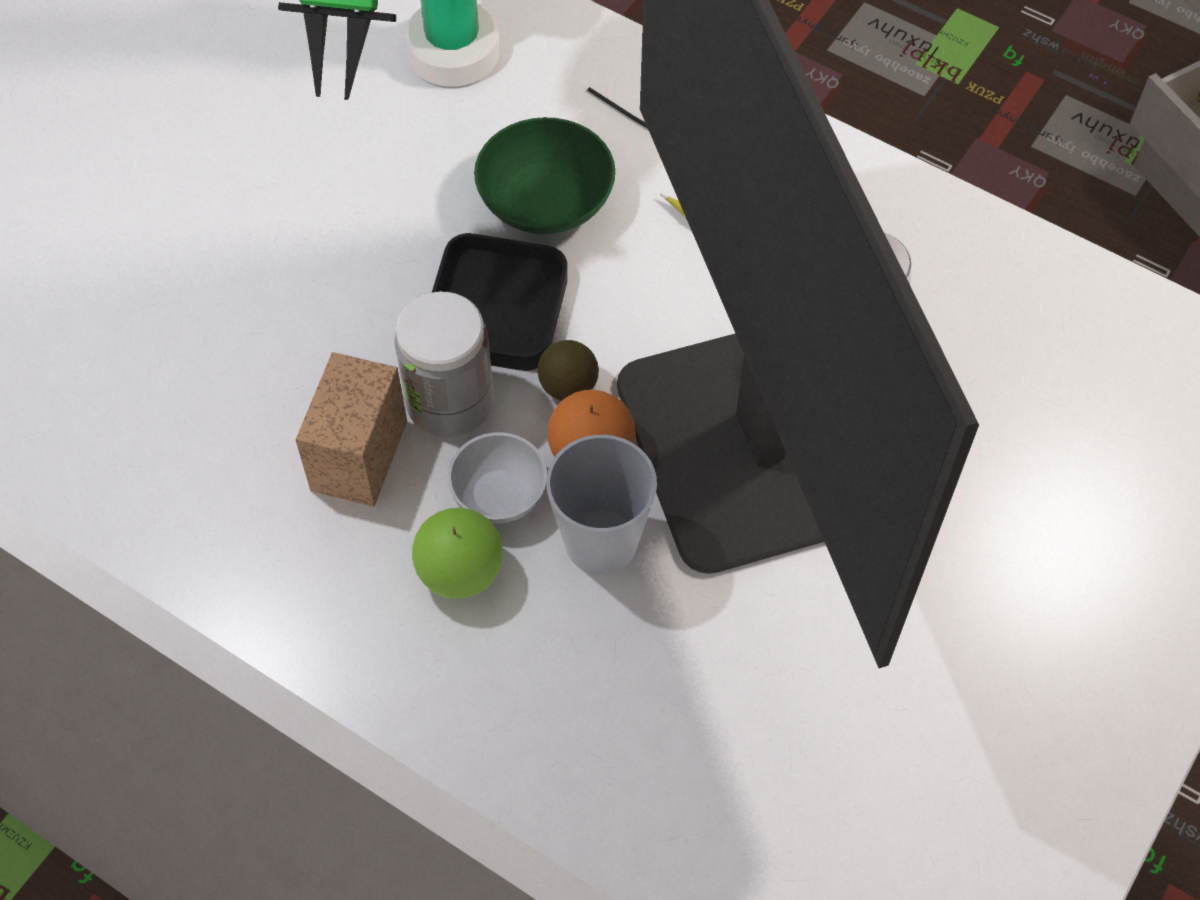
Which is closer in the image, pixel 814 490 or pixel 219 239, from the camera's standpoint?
pixel 814 490

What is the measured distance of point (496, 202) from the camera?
1.638 meters

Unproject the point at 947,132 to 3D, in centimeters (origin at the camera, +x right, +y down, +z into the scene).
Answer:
(54.3, -49.6, 270.4)

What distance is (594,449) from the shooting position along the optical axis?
4.649 ft

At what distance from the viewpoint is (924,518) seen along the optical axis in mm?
1080

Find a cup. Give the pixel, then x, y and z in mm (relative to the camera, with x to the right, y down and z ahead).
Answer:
(601, 499), at (1, 42, 1473)

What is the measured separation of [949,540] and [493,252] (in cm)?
49.9

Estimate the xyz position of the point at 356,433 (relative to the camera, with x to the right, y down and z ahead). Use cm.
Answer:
(-20.0, -1.4, 142.4)

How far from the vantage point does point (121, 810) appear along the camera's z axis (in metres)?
1.487

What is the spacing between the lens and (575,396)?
1.474 meters

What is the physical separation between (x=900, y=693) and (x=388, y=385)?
1.615ft

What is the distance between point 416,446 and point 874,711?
456 millimetres

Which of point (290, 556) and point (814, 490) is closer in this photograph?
point (814, 490)

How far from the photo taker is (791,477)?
1.496m

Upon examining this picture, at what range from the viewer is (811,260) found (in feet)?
3.814

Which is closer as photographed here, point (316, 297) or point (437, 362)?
point (437, 362)

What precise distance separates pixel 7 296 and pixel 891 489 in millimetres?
892

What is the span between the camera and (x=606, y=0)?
2.842 m
